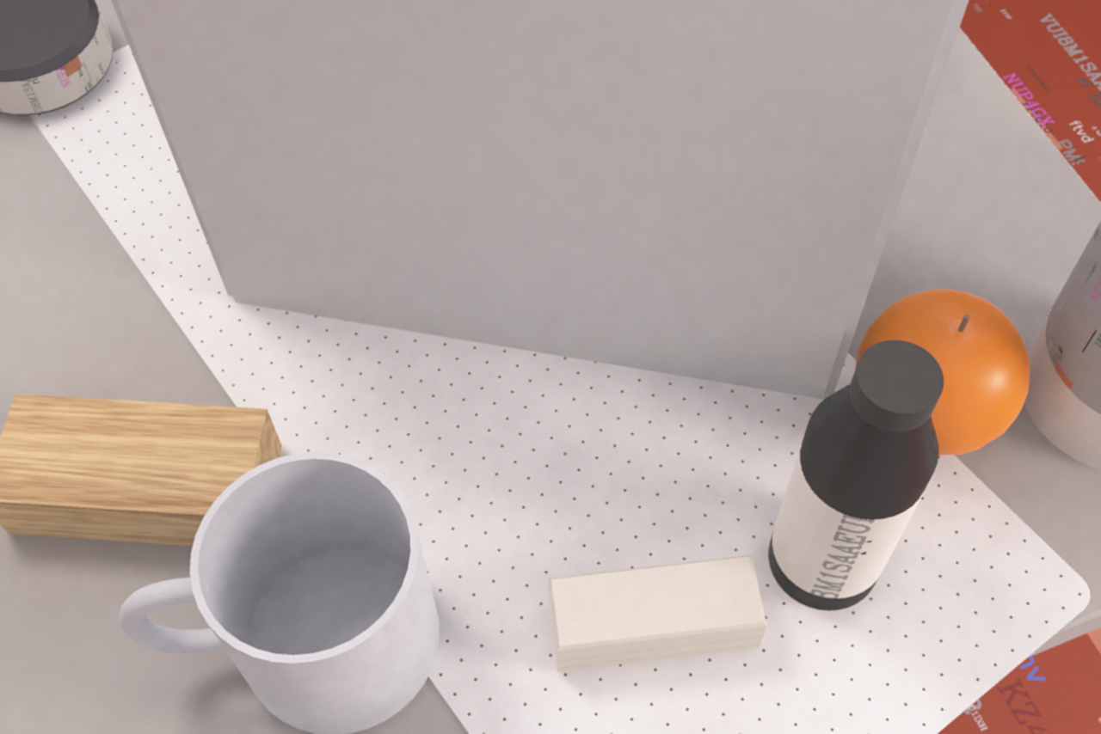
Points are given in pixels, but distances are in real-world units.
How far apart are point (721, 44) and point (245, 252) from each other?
0.273 meters

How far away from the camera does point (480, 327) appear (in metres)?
0.626

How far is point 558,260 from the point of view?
0.567m

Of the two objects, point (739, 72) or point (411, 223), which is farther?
point (411, 223)

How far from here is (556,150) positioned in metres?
0.505

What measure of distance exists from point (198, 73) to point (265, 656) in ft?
0.756

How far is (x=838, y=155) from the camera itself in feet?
1.561

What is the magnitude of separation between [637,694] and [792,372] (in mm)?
169

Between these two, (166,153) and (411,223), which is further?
(166,153)

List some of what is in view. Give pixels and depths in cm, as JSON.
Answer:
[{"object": "mug", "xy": [307, 593], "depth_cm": 56.5}]

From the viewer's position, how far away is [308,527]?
0.552m

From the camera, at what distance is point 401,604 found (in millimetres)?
471

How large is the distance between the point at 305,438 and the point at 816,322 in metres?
0.246

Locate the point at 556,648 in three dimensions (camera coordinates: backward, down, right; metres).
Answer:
(-0.525, 0.116, 0.003)

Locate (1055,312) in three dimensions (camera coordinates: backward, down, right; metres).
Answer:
(-0.579, -0.025, 0.229)

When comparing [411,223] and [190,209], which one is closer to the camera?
[411,223]

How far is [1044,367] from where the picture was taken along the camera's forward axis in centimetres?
59.0

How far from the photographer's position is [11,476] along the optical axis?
1.847 feet
